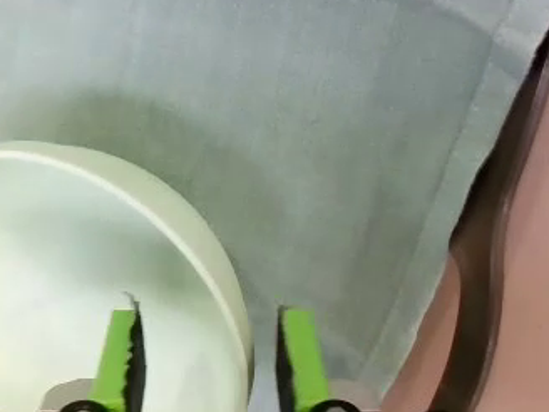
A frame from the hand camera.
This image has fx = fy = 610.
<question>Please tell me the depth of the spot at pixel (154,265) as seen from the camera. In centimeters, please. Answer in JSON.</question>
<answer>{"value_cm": 16.9}</answer>
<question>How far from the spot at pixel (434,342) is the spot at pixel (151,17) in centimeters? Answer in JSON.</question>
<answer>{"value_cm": 13.5}</answer>
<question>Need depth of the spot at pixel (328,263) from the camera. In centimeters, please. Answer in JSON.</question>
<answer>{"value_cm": 18.0}</answer>
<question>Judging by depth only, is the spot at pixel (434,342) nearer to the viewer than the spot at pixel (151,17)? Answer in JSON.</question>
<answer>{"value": false}</answer>
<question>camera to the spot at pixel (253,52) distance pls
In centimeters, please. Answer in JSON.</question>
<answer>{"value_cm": 16.2}</answer>
